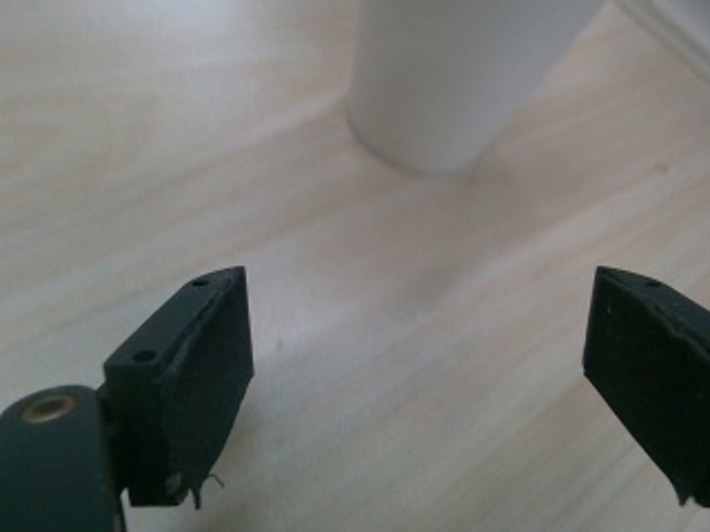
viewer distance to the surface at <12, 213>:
13.6 centimetres
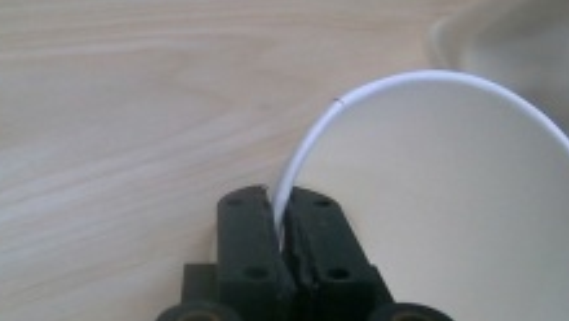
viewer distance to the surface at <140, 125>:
19.4 centimetres
